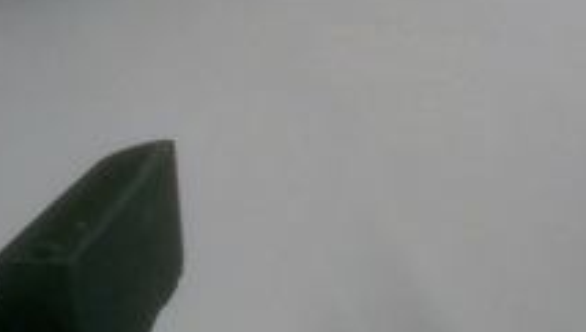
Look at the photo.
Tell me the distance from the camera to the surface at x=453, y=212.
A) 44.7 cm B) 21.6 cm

B) 21.6 cm

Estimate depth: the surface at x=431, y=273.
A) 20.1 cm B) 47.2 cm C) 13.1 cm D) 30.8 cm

A) 20.1 cm

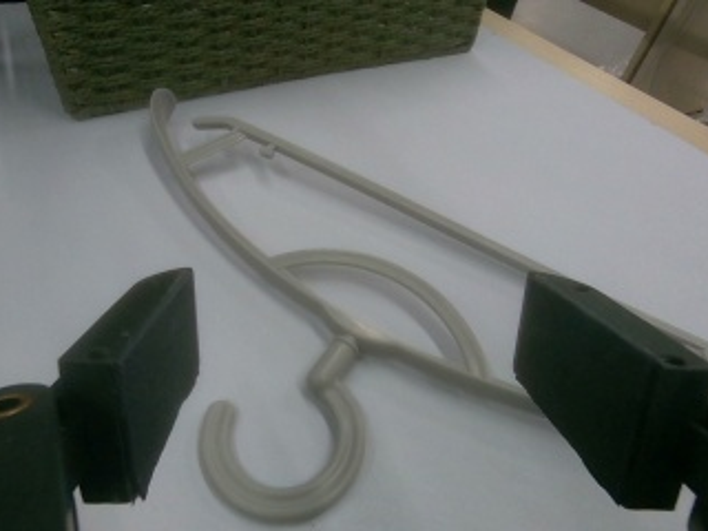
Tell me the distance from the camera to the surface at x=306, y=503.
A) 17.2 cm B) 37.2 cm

A) 17.2 cm

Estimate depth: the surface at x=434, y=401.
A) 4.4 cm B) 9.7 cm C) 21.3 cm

C) 21.3 cm

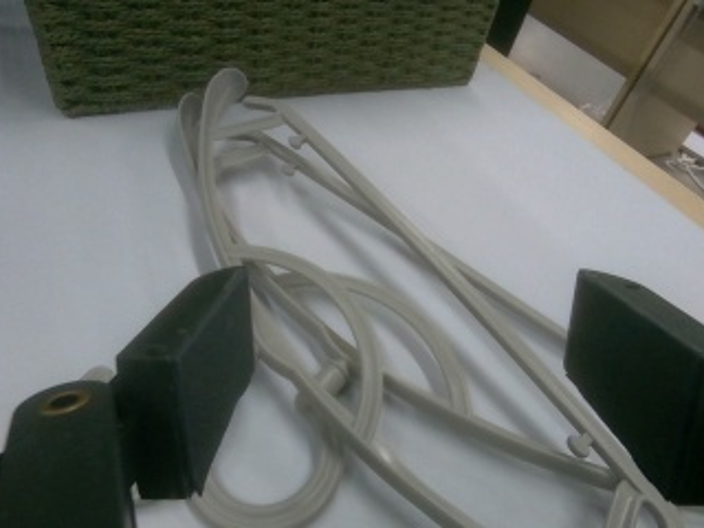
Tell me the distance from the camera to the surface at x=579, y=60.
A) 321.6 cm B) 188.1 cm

B) 188.1 cm

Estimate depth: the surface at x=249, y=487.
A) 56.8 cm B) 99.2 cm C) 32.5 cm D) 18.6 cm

D) 18.6 cm

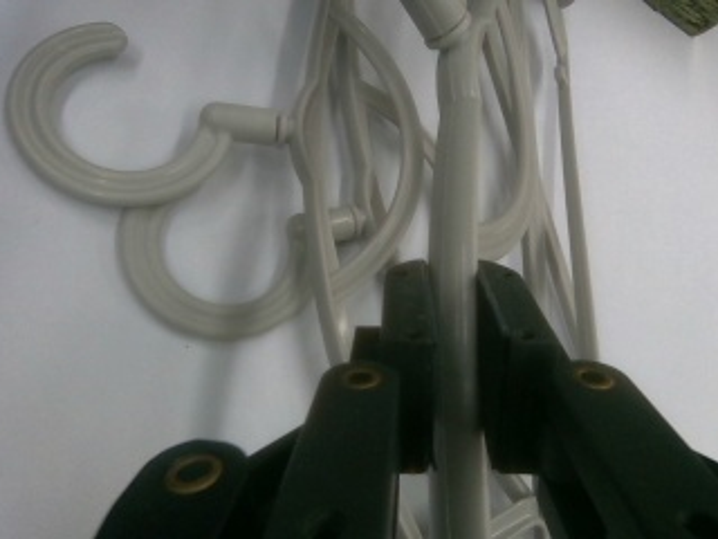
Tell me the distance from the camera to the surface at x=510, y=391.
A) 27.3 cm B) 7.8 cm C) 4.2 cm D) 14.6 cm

B) 7.8 cm

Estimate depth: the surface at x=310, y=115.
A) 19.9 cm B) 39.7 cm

A) 19.9 cm

